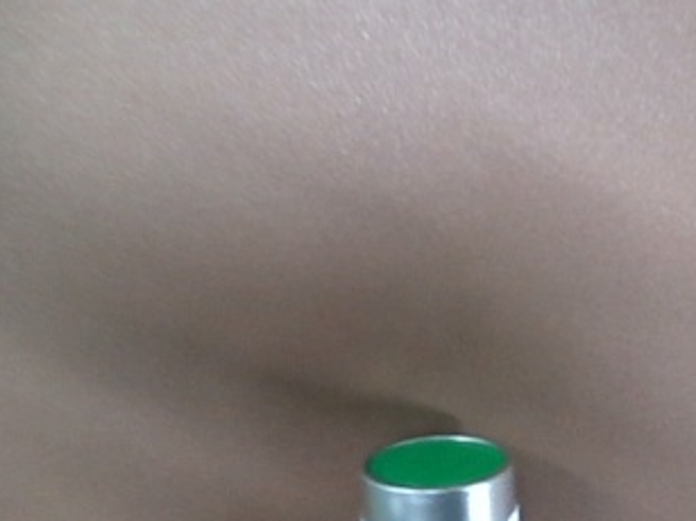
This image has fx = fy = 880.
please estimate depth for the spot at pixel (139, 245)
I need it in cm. 16.1 centimeters
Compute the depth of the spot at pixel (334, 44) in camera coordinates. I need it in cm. 15.3 centimeters
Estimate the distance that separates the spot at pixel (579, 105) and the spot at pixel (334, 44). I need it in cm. 4.3 centimeters
